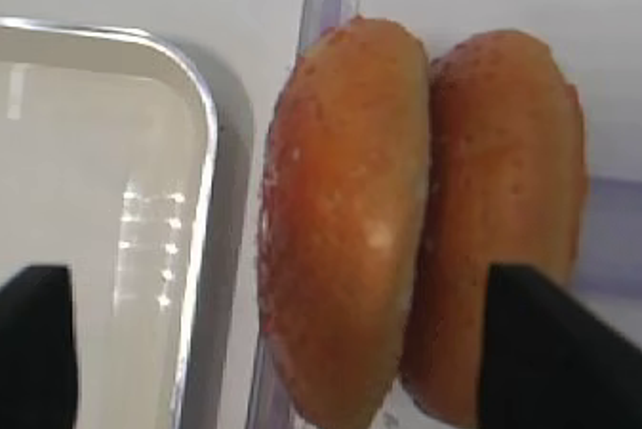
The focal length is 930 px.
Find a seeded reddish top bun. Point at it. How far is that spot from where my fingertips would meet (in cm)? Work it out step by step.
Where the fingertips would meet: pixel (276, 325), depth: about 12.2 cm
Seeded reddish top bun: pixel (347, 143), depth: about 17.6 cm
Ahead = object depth - fingertip depth = 17.6 - 12.2 = 5.4 cm
Right of the fingertips: about 1.3 cm
Down from the fingertips: about -2.3 cm
Straight-line distance = sqrt(ahead^2 + right^2 + down^2) = sqrt(5.4^2 + 1.3^2 + (-2.3)^2) = 6.0 cm
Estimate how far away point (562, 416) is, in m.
0.093
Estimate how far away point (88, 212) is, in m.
0.289
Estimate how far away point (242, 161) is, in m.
0.288
